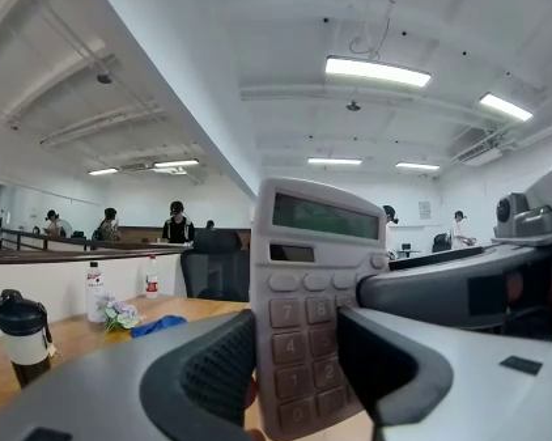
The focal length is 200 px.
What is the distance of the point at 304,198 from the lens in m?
0.101

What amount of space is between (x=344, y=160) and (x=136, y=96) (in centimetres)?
413.2

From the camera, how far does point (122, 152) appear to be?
451.7 centimetres

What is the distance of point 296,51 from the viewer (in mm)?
2139

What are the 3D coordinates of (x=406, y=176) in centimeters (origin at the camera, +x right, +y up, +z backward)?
(382.4, 131.2, -502.6)

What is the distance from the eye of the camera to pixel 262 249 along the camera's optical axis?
9.8cm

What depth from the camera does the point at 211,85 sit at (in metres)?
1.815

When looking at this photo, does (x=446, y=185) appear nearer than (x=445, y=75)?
No

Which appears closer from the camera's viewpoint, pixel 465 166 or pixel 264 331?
pixel 264 331

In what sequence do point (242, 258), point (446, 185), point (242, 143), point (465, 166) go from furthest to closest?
point (446, 185) > point (465, 166) > point (242, 143) > point (242, 258)

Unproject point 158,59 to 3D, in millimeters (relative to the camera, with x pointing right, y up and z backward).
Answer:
(-782, 1034, -969)

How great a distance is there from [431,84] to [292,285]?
3980 mm

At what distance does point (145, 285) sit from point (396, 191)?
5892 mm

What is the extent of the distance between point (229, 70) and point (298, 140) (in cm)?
242.6

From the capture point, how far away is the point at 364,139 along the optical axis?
13.311 feet

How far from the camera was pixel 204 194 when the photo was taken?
537.7 cm

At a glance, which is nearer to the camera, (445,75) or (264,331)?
(264,331)

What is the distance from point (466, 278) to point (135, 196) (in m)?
6.761

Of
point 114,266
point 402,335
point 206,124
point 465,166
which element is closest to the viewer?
point 402,335

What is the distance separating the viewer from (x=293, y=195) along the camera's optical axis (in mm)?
100

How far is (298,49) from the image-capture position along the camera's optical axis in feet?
6.854

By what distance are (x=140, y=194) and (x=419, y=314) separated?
6.650 meters

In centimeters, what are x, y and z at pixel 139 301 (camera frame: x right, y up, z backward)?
(-66.6, -39.3, -82.9)
